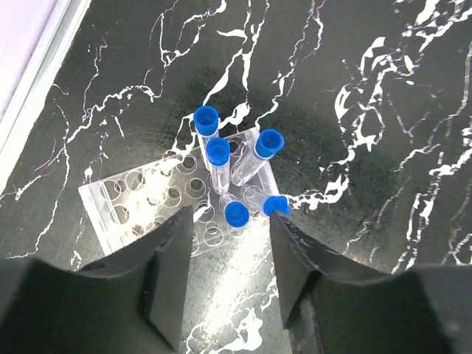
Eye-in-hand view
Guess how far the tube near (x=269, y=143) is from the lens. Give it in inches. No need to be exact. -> That's 6 in.
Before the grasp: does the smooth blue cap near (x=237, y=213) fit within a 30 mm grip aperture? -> yes
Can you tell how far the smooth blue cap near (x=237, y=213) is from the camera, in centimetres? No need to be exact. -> About 15 cm.
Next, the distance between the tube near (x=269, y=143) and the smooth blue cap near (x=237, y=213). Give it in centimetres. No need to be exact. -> 4 cm
